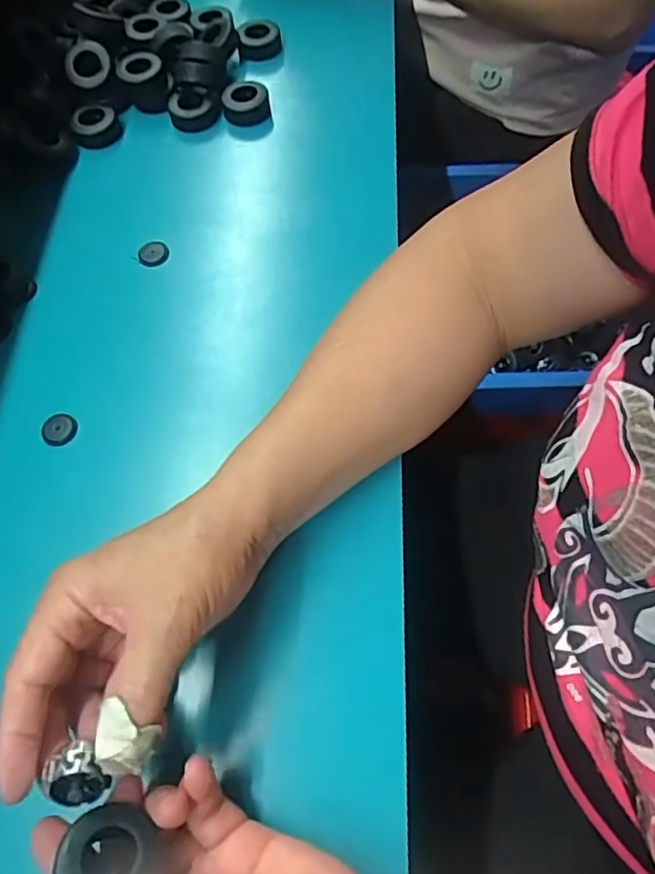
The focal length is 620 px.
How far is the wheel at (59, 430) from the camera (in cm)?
38.2
